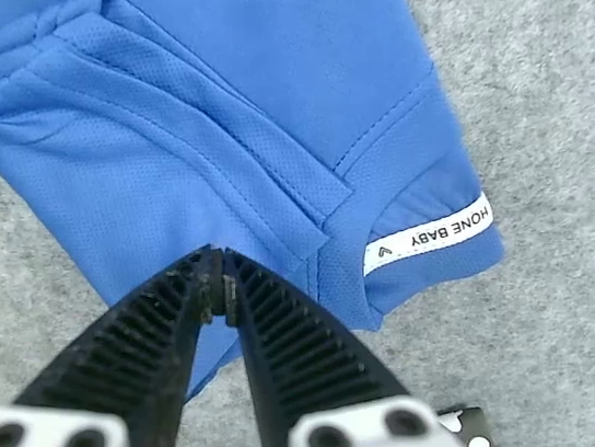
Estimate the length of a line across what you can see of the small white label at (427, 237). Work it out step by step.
True size ≈ 4.8 cm
Edges: (364, 265), (491, 209)
Apparent size = sqrt((491 - 364)^2 + (265 - 209)^2) = 139 px
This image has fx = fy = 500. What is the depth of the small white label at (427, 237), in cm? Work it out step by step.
Depth = focal length * true size / apparent size = 500 * 4.8 / 139 = 17.3 cm
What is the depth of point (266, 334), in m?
0.100
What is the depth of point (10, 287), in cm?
19.1
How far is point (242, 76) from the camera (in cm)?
16.0
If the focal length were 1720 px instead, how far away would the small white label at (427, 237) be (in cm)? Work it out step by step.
Depth = focal length * true size / apparent size = 1720 * 4.8 / 139 = 59.4 cm
